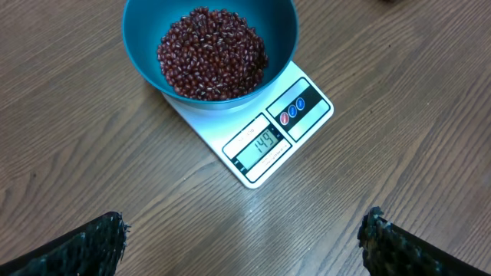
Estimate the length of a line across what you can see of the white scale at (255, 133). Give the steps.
Real size ≈ 15.1 cm
Edge pixels: (207, 144), (295, 64)
Size in the image = √((295 - 207)² + (144 - 64)²) = 119 px
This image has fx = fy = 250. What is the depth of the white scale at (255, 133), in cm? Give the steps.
Distance = focal length × real size / size in the image = 250 × 15.1 / 119 = 31.7 cm
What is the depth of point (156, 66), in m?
0.276
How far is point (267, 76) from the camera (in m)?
0.282
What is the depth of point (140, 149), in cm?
30.2
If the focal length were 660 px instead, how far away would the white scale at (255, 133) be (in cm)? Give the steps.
Distance = focal length × real size / size in the image = 660 × 15.1 / 119 = 83.7 cm
